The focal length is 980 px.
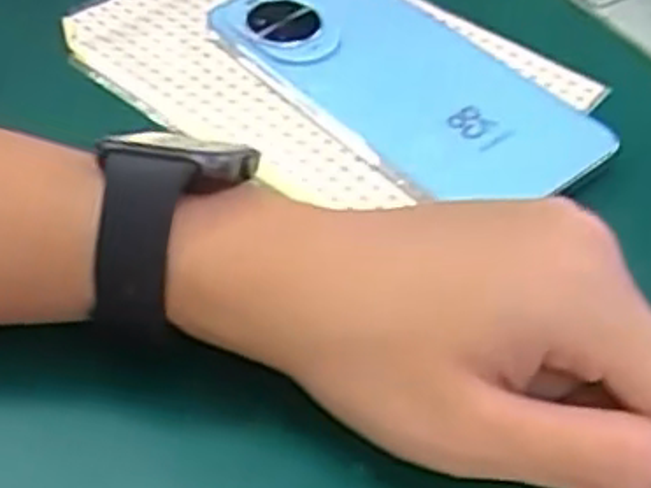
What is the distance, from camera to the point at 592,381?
0.237 m

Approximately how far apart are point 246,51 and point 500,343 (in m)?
0.193

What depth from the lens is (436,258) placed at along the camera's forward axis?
0.823 feet

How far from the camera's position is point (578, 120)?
1.167 feet

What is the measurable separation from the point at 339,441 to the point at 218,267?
0.194 feet

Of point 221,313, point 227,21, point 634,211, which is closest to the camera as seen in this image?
point 221,313

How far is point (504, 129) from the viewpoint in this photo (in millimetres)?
352

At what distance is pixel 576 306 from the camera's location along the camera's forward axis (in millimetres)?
233

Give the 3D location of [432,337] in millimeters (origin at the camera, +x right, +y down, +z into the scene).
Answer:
(26, 23, 240)

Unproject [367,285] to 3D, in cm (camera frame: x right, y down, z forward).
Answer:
(1.1, 1.0, 24.9)

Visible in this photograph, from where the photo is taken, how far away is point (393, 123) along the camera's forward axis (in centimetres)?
36.1

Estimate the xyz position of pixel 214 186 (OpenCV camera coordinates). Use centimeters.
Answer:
(-3.1, -1.6, 27.4)

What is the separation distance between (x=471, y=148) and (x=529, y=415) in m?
0.139

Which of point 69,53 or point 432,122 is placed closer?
point 432,122

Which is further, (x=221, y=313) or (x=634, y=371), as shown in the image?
(x=221, y=313)

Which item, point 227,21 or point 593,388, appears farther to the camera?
point 227,21

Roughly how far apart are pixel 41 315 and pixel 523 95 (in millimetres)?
191

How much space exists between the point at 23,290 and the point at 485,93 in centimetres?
18.2

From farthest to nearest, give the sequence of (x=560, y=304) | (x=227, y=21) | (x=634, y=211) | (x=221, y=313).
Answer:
(x=227, y=21)
(x=634, y=211)
(x=221, y=313)
(x=560, y=304)

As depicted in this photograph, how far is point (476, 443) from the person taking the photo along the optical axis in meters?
0.237

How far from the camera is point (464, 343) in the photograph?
0.238m

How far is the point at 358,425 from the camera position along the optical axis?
9.97 inches

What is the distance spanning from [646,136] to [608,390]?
0.167 metres
